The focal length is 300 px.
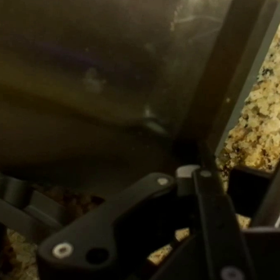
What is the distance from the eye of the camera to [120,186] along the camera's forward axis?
4.65 inches

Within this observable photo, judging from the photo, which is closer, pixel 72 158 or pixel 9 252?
pixel 72 158

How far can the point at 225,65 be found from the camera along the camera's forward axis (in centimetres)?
15.6

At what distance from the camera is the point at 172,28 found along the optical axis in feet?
0.46

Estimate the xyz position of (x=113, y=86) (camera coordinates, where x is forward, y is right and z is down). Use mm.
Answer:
(147, -13, -26)

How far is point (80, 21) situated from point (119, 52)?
2.1cm

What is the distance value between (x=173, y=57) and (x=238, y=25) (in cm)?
3.8

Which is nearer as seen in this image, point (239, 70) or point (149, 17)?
point (149, 17)

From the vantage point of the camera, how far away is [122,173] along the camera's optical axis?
0.17 m

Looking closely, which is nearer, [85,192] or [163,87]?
[163,87]

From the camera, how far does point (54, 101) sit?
0.497ft

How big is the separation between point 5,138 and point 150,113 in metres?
0.08

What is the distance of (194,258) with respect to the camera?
0.08m

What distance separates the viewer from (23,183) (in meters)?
0.17

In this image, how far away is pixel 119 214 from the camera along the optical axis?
0.10 metres

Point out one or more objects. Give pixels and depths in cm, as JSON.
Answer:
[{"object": "lid", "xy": [64, 71], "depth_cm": 14.4}]

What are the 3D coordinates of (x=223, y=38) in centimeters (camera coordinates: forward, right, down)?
(14.9, 4.2, -5.1)

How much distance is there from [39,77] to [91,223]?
81 millimetres
